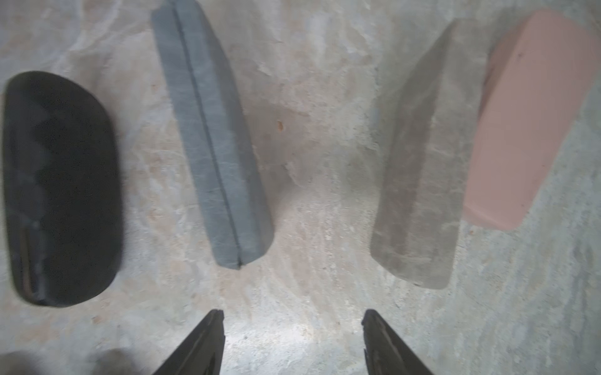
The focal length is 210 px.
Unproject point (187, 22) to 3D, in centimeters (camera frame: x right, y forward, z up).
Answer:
(-6.6, 13.2, 10.1)

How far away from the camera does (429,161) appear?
0.130m

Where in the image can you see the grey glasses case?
(418,169)

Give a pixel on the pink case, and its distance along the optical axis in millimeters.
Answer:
(533, 124), 169 millimeters

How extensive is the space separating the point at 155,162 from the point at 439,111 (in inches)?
9.14

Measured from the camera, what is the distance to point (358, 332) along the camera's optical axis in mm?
195

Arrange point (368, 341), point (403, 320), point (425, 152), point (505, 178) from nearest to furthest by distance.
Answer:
point (368, 341) < point (425, 152) < point (505, 178) < point (403, 320)

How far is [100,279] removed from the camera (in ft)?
0.584

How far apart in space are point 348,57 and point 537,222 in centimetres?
22.8

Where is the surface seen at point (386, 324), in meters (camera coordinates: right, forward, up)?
(0.036, 0.082, -0.046)

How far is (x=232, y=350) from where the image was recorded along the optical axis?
0.644 ft

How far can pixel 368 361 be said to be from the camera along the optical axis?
0.281ft

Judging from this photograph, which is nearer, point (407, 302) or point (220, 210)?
point (220, 210)

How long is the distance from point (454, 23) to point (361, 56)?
78 millimetres

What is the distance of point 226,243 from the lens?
0.132 meters

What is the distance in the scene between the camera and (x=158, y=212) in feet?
0.653

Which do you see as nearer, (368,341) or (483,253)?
(368,341)

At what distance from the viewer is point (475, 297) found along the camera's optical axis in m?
0.196

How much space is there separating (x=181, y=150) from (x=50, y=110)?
9.2cm

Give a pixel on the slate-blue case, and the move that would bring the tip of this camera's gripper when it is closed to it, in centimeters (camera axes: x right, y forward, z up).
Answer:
(212, 146), offset (-5.1, 3.7, 7.9)
